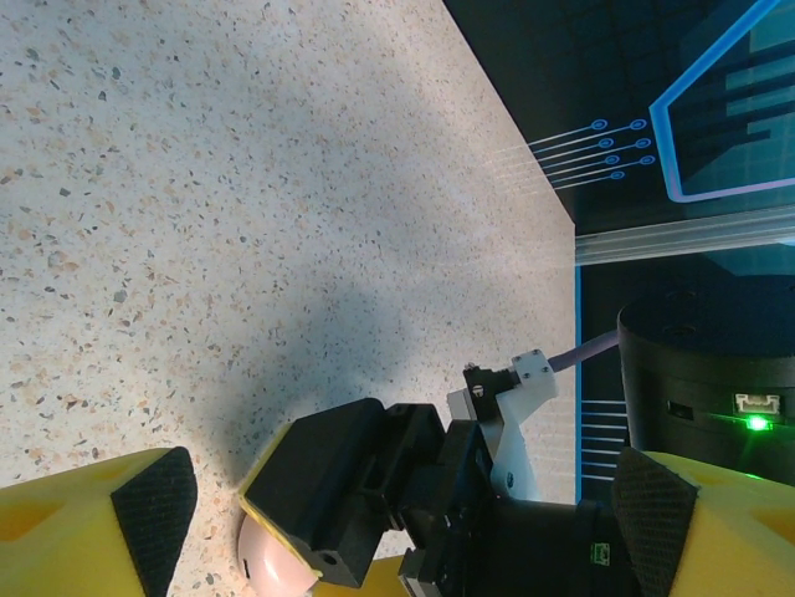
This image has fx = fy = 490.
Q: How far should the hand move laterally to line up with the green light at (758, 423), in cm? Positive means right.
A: 7.7
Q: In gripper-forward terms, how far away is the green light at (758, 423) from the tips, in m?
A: 0.014
